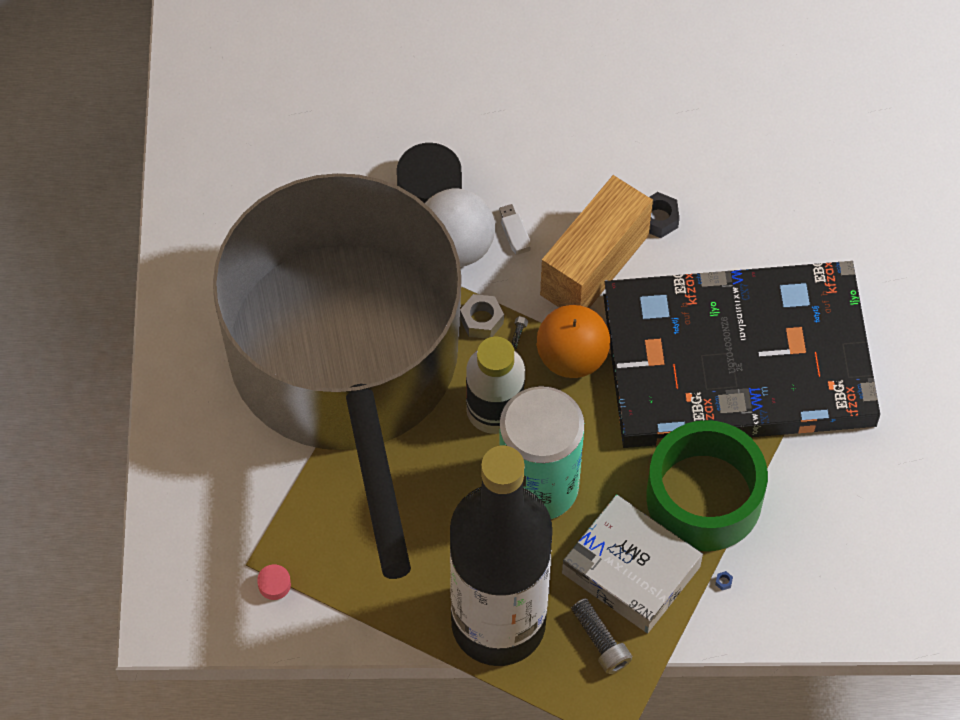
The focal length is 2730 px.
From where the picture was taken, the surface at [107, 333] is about 3.18 meters away.
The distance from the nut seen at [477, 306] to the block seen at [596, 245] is 0.12 meters.
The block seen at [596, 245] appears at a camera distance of 2.27 meters.
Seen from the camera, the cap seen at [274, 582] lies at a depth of 2.18 meters.
